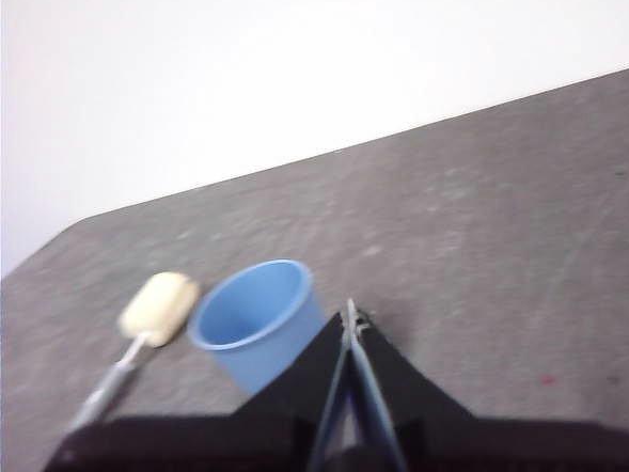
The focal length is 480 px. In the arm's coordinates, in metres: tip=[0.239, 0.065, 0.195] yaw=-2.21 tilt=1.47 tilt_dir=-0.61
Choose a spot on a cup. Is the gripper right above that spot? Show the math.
Cup: pixel (257, 320)
Where the gripper would land: below the image
Error right in the image ≈ -0.107 m
Error up in the image ≈ 0.179 m
Image right, in the arm's axes = (cos(yaw), sin(yaw)) = (cos(-2.21), sin(-2.21)) = (-0.597, -0.803)
Image up, in the arm's axes = (-sin(yaw), cos(yaw)) = (0.803, -0.597)
Move = error right · image right + error up · image up = -0.107 · (-0.597, -0.803) + 0.179 · (0.803, -0.597) = (0.208, -0.021) m
New position = tip + move = (0.239, 0.065) + (0.208, -0.021) = (0.447, 0.044) m
Length of the move = √(0.208² + (-0.021)²) = 0.209 m
Lined up (within 0.02 m)? 0.209 ≥ 0.02, so no
